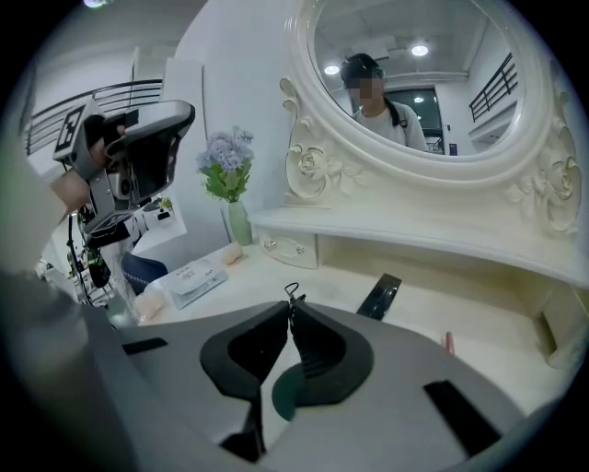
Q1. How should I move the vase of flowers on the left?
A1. Grip the vase gently, keep it upright.

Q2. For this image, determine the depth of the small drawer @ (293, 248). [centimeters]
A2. 24.9 centimeters

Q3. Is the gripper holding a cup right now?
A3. No, there's no cup in the gripper.

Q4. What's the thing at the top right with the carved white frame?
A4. It's a mirror.

